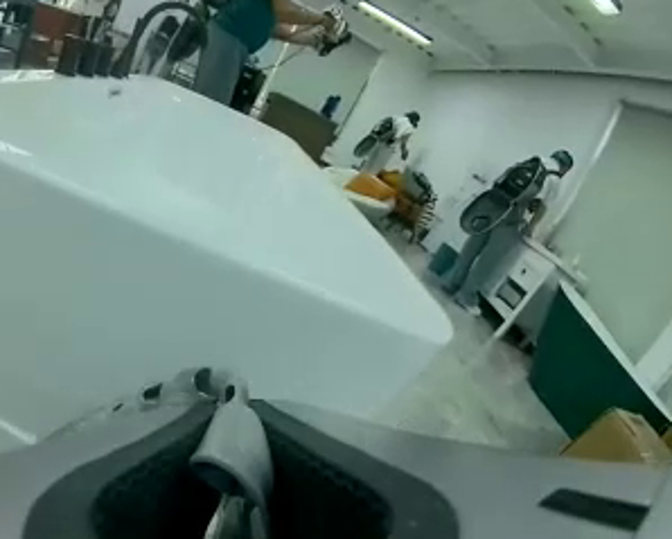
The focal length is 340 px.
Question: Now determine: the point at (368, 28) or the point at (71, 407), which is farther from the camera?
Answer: point at (368, 28)

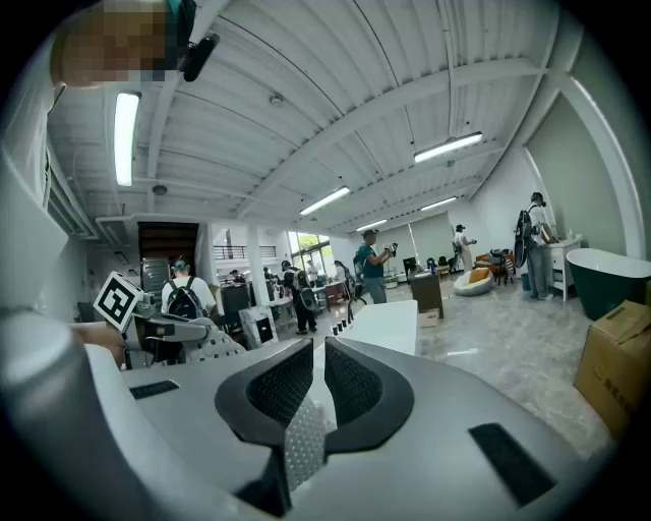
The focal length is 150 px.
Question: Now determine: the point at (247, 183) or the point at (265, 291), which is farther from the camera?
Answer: point at (265, 291)

